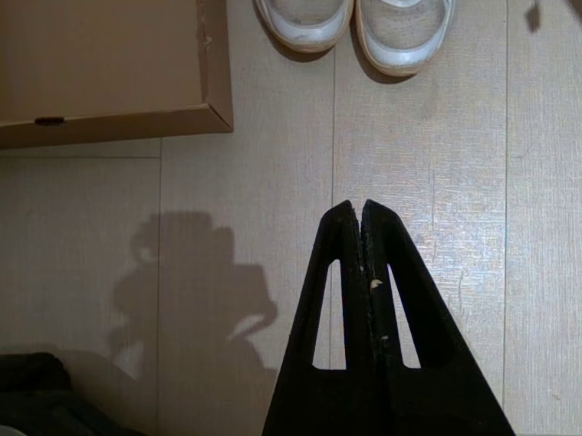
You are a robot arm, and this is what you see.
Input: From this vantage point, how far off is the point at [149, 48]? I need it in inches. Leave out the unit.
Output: 23.9
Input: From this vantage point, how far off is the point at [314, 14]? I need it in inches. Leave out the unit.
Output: 21.1
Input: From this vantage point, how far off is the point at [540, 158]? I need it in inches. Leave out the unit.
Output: 22.3
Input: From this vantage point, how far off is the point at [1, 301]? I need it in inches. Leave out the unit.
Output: 24.1
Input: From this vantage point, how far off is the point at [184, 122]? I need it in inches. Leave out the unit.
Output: 21.4
